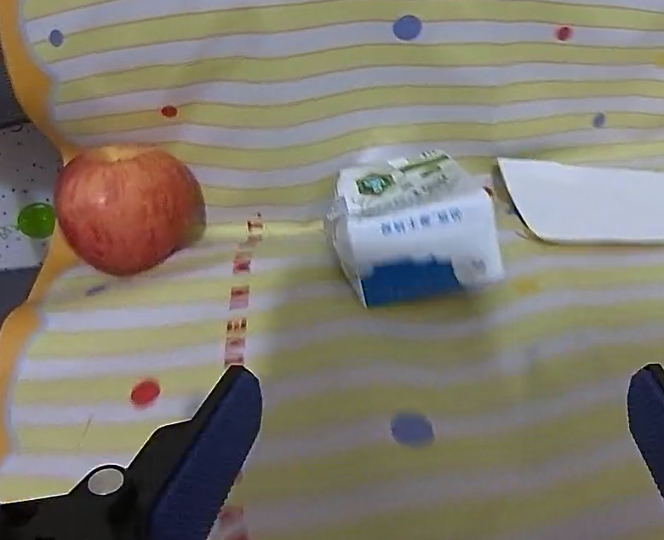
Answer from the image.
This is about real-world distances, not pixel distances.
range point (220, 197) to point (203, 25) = 11 centimeters.
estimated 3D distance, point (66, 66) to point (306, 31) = 14 centimeters.
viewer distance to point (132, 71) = 26 centimeters.
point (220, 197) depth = 31 centimeters.
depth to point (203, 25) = 24 centimeters.
